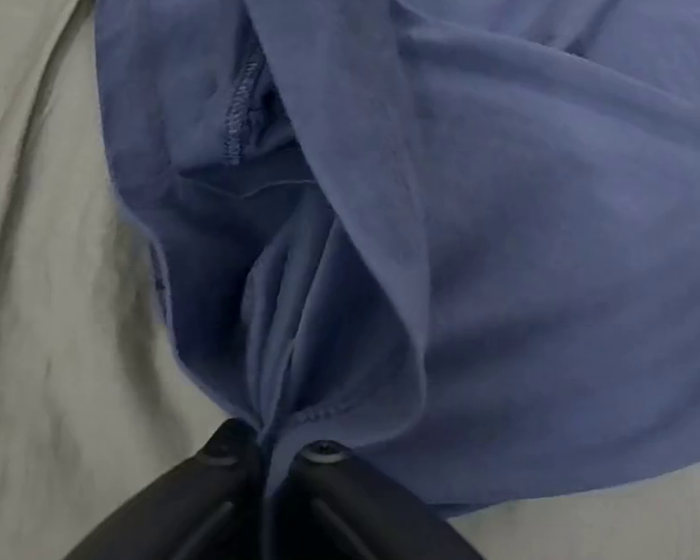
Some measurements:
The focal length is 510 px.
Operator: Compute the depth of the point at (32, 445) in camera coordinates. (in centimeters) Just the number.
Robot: 10.6
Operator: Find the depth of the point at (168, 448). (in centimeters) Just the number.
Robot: 11.8
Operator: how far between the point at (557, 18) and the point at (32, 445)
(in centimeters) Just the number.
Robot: 26.4
